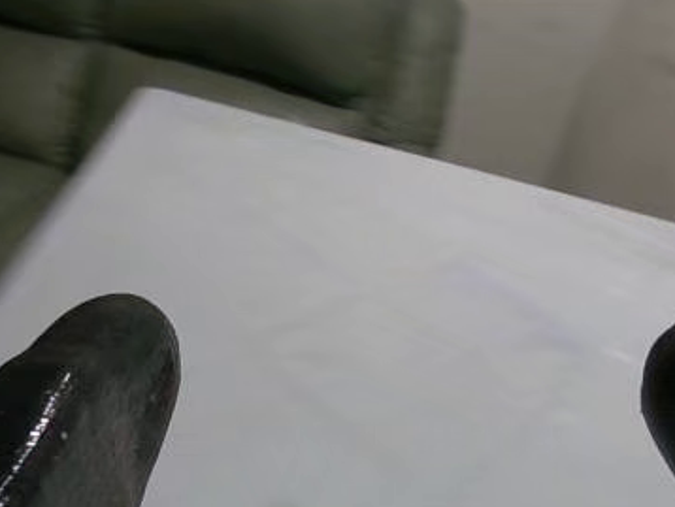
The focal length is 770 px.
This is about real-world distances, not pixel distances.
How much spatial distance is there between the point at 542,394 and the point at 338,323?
0.102 meters

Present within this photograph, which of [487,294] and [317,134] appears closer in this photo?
[487,294]

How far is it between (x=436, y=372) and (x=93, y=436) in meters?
0.287

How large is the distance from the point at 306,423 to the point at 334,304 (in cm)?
11.2

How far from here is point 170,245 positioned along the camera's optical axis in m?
0.400

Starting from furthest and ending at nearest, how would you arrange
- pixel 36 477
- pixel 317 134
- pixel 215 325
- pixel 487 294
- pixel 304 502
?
pixel 317 134
pixel 487 294
pixel 215 325
pixel 304 502
pixel 36 477

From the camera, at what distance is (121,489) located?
0.083 meters

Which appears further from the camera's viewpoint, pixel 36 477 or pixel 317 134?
pixel 317 134

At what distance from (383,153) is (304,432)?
0.492 m

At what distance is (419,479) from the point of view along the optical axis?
26.9cm

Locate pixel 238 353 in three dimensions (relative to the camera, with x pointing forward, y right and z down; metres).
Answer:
(0.318, -0.040, 0.042)

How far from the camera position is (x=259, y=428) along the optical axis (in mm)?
272

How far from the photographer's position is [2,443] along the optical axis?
0.065 m

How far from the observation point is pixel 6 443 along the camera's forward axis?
0.214ft

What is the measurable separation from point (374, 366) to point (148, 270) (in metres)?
0.117

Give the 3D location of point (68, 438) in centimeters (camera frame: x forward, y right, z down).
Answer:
(6.9, -2.4, 1.6)

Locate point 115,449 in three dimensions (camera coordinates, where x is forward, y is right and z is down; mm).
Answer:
(80, -23, 20)

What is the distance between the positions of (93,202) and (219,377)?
175 mm

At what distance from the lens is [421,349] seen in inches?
14.51

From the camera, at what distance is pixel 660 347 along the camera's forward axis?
9.8cm

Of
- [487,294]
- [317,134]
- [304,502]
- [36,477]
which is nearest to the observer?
[36,477]

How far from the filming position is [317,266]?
1.417ft
